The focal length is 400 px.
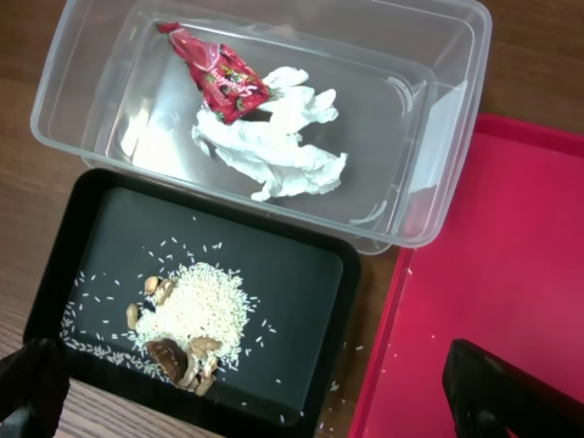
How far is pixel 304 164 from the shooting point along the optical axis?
346mm

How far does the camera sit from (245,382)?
362mm

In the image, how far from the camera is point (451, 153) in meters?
0.285

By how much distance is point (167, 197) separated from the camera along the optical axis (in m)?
0.377

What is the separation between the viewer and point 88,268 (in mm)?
374

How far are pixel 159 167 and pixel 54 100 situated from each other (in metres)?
0.112

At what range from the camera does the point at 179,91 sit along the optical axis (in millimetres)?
393

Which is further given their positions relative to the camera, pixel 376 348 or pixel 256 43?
pixel 256 43

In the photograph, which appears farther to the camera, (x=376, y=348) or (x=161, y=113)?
(x=161, y=113)

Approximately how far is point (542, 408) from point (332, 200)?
31.6 cm

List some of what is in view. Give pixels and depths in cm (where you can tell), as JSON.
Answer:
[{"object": "food scraps", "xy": [191, 309], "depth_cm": 36.6}, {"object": "red wrapper", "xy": [220, 71], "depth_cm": 37.1}, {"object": "white napkin", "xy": [280, 139], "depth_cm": 34.5}, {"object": "black tray", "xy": [285, 274], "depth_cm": 37.3}, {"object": "clear tub", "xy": [61, 110]}]

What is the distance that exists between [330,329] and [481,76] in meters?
0.237

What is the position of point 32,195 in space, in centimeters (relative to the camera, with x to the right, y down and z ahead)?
(-27.0, -2.5, 38.6)

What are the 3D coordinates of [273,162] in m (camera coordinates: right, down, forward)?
(-0.017, -0.049, 0.342)

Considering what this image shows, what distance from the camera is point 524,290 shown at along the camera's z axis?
0.370 meters

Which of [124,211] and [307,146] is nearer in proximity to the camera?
[307,146]

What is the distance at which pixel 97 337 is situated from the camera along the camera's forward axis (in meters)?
0.367

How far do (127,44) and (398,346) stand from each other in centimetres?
39.7
